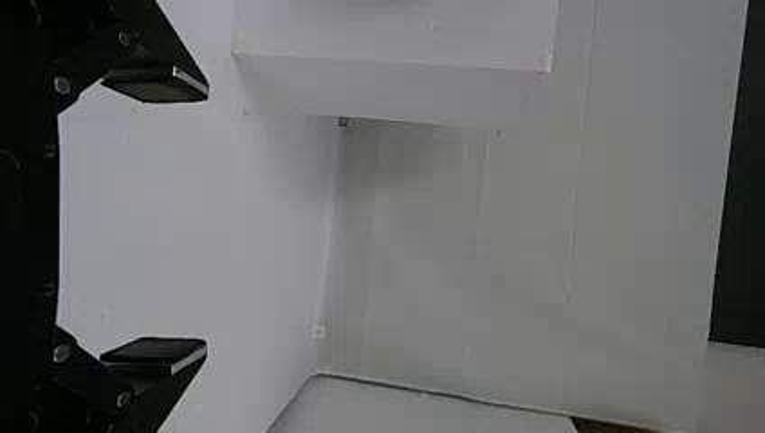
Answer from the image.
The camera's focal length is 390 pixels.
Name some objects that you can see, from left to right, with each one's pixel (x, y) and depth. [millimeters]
1. white panel: [208, 221], 503 mm
2. white box: [446, 62], 462 mm
3. white panel: [518, 35], 450 mm

